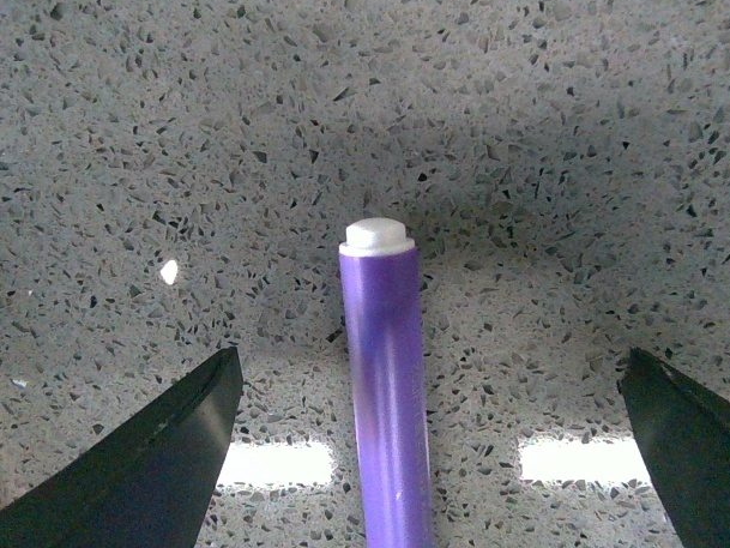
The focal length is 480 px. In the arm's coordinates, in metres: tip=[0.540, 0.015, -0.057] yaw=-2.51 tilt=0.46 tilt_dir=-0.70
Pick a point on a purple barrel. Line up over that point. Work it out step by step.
Purple barrel: pixel (386, 392)
Going straight down, the gripper lands at: (425, 368)
Error right in the picture ≈ -0.008 m
Error up in the picture ≈ -0.004 m
Picture right, in the arm's axes = (cos(yaw), sin(yaw)) = (cos(-2.51), sin(-2.51)) = (-0.807, -0.590)
Picture up, in the arm's axes = (-sin(yaw), cos(yaw)) = (0.590, -0.807)
Move = error right · picture right + error up · picture up = -0.008 · (-0.807, -0.590) + (-0.004) · (0.590, -0.807) = (0.004, 0.008) m
Goal = tip + move = (0.540, 0.015) + (0.004, 0.008) = (0.544, 0.023) m
Length of the move = √(0.004² + 0.008²) = 0.009 m
Lined up to begin with (within 0.02 m)? 0.009 < 0.02, so yes
